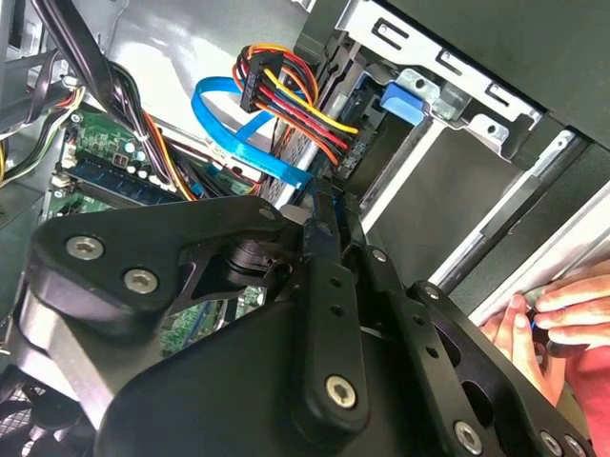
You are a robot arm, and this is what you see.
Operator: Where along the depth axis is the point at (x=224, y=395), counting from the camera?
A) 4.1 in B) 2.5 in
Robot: B) 2.5 in
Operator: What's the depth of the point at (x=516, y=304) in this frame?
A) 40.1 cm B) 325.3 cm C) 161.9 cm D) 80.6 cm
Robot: A) 40.1 cm
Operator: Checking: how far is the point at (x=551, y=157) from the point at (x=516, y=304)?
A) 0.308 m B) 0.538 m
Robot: A) 0.308 m
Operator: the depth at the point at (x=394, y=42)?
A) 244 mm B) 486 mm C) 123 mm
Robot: C) 123 mm
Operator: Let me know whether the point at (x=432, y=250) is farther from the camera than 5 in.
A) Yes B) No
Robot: A) Yes
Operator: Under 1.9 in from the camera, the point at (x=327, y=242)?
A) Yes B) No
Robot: B) No
